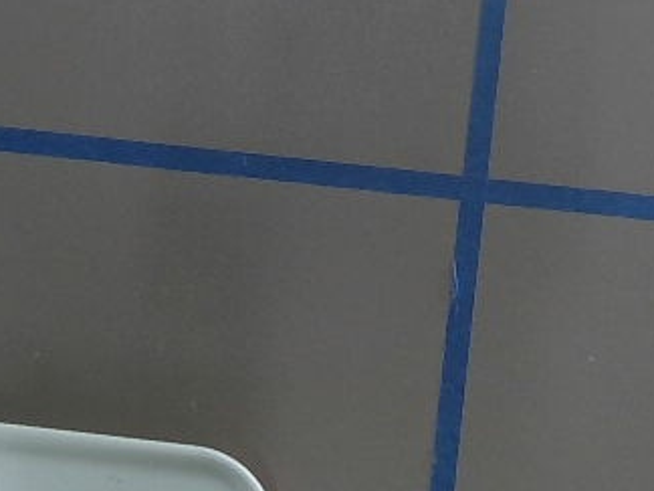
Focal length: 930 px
Q1. How far off is the surface at column 535, row 93 from whoever took this picture?
A) 83.4 cm
B) 17.9 cm
C) 38.6 cm
A1. C) 38.6 cm

Q2. What is the distance between the camera and the surface at column 313, row 217?
A) 72.4 cm
B) 19.8 cm
C) 37.9 cm
D) 138.7 cm
A2. C) 37.9 cm

Q3. Estimate, in the real 3D scene, the distance from the surface at column 614, row 263 to the surface at column 188, row 397.
A) 18.0 cm
B) 12.0 cm
A3. A) 18.0 cm

Q4. Camera distance of the surface at column 188, row 397?
A) 74.7 cm
B) 18.2 cm
C) 36.9 cm
A4. C) 36.9 cm

Q5. What's the distance to the surface at column 614, row 263 from the camera position?
A) 78.1 cm
B) 37.8 cm
A5. B) 37.8 cm

